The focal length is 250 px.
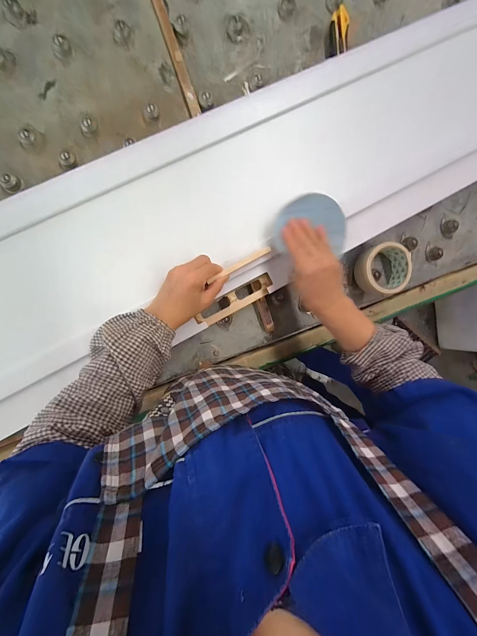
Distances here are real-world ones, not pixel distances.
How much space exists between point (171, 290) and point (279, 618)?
0.301 m

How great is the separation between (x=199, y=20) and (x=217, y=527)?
0.696 metres

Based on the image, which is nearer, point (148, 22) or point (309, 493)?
point (309, 493)

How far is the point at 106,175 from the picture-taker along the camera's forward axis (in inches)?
14.94

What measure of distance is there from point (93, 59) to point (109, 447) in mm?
577

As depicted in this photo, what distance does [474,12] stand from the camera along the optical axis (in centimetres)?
46.6

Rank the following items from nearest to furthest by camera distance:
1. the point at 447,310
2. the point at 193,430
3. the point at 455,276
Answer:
the point at 193,430 → the point at 455,276 → the point at 447,310

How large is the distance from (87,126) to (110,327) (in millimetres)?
338

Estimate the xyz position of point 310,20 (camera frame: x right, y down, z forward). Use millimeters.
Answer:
(131, -537, 453)

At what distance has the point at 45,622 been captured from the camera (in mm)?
130

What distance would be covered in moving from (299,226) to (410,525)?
35.1cm

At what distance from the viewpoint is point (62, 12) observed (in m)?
0.394

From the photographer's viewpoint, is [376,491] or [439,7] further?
[439,7]

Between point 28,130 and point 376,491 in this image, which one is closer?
point 376,491

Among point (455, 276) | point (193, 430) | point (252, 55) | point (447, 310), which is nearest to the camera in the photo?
point (193, 430)

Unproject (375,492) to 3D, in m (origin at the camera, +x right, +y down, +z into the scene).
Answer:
(0.104, 0.132, 0.189)

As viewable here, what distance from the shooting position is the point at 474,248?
520mm

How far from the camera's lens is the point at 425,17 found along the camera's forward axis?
470mm

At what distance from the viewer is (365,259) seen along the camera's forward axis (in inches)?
18.18

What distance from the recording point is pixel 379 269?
50.1 cm

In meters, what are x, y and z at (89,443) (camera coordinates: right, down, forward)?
(-0.165, 0.139, 0.279)

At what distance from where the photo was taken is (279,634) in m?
0.135

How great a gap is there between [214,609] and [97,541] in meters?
0.084
